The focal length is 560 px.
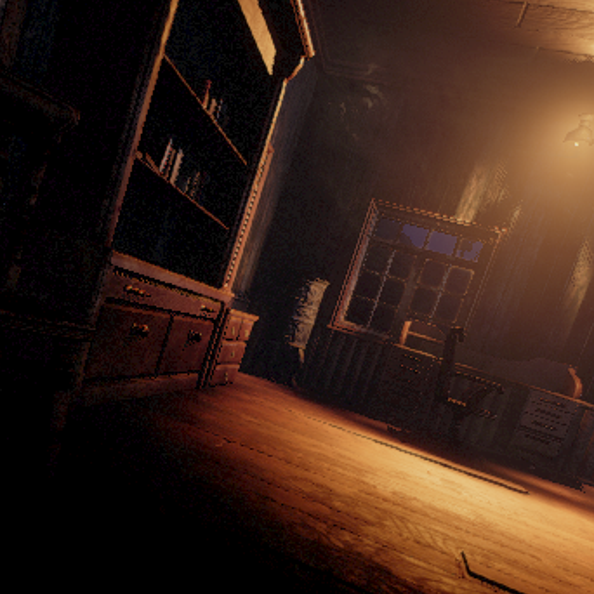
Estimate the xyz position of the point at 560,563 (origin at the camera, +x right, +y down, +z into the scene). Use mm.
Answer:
(1277, 1326, 2766)

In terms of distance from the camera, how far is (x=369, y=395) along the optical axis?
23.1ft

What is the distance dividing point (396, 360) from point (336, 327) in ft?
3.32

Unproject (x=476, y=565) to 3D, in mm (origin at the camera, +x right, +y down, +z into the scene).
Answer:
(719, 1094, 2225)

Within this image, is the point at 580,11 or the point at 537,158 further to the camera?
the point at 537,158

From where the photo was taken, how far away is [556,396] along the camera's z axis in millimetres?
6063

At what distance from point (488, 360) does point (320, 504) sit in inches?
191

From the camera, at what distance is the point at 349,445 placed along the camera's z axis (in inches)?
161

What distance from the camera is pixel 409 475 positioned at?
371 centimetres

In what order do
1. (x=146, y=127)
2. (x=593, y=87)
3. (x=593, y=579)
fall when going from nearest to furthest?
(x=593, y=579)
(x=146, y=127)
(x=593, y=87)

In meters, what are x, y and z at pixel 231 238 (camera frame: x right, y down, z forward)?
(-0.53, -0.42, 4.42)

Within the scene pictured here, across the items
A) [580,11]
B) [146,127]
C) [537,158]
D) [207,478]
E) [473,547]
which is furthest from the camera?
[537,158]

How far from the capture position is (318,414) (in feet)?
17.0

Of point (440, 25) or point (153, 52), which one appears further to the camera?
point (440, 25)

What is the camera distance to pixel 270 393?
217 inches

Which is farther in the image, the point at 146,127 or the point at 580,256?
the point at 580,256

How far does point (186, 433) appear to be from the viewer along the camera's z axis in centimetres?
283

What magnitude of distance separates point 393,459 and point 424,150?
4.38 metres

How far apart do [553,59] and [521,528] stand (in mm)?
4899

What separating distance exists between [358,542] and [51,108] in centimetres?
192

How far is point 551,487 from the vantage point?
5393 mm

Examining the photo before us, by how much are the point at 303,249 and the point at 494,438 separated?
10.7ft

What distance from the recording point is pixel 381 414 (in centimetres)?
694
